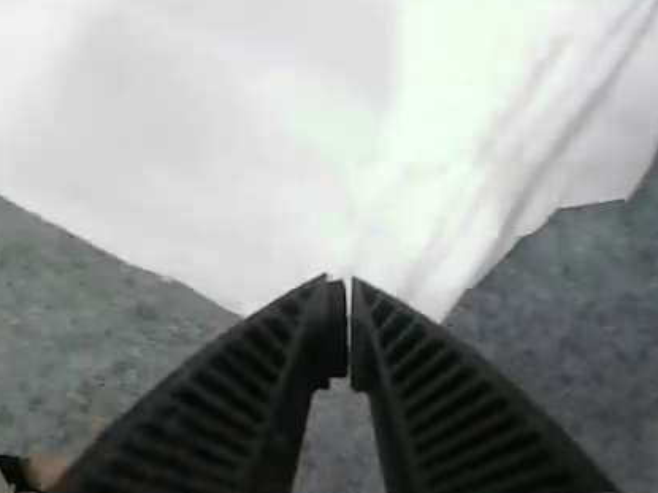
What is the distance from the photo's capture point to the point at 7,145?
19.4cm

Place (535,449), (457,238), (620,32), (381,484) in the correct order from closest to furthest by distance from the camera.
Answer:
1. (535,449)
2. (620,32)
3. (457,238)
4. (381,484)

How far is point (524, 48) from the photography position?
0.161 metres

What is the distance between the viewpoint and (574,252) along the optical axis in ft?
0.619

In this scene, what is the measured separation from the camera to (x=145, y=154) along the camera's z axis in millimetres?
190

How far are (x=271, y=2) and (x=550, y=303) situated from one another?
10.9 centimetres

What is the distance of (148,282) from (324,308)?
99mm

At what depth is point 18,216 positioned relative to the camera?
205 millimetres

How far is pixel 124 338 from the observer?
0.730ft

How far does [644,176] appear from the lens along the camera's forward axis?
174 mm

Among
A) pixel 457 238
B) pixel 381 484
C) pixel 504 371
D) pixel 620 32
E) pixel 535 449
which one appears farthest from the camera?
pixel 381 484

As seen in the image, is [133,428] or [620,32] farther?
[620,32]

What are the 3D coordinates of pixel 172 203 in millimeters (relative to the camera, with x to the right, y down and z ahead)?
(-42, -12, 196)

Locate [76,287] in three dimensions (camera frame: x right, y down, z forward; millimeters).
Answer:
(-72, 12, 215)

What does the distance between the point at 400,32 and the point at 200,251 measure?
3.23 inches

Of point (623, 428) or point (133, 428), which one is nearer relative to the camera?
point (133, 428)

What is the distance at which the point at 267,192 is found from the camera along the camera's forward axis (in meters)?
0.191

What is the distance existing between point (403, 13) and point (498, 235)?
5.9 centimetres

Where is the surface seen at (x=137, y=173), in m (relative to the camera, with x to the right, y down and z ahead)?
(-0.050, -0.019, 0.193)

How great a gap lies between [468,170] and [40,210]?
116 millimetres

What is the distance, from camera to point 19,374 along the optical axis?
0.765 feet

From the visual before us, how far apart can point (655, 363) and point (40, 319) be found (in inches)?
7.07
